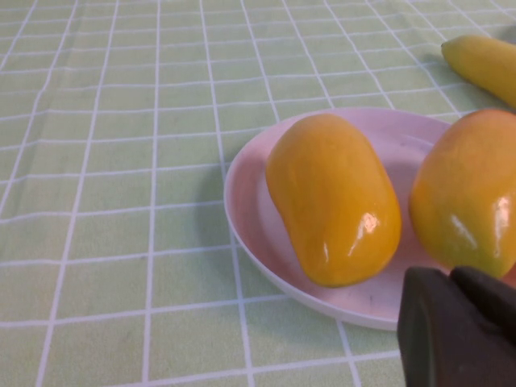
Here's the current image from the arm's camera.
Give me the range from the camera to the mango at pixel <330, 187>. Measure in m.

0.238 meters.

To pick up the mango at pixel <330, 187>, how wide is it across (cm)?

6.0 centimeters.

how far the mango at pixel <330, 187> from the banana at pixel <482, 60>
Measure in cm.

25.5 centimeters.

